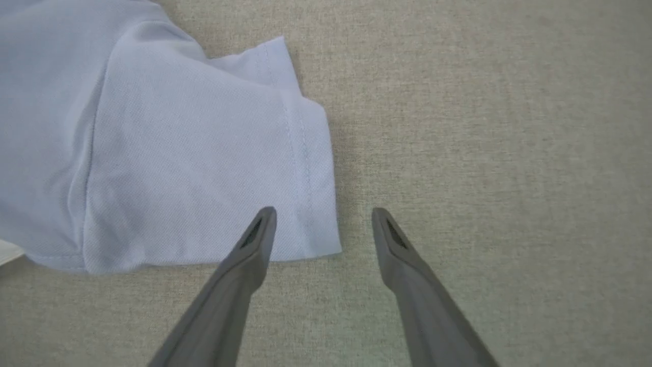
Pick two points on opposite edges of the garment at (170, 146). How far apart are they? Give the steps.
Physical size: about 13.5 cm
Edge pixels: (170, 21), (170, 264)
Apparent size = 264 - 21 = 243 px
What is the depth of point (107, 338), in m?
0.124
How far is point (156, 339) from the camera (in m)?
0.122
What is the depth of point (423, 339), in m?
0.060
